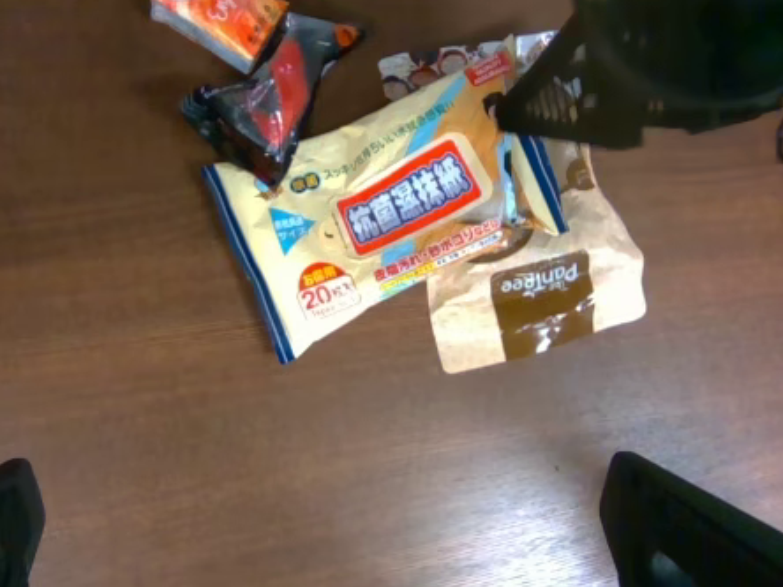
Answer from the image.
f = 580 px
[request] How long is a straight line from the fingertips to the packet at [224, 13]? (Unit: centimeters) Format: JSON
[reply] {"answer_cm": 33.9}
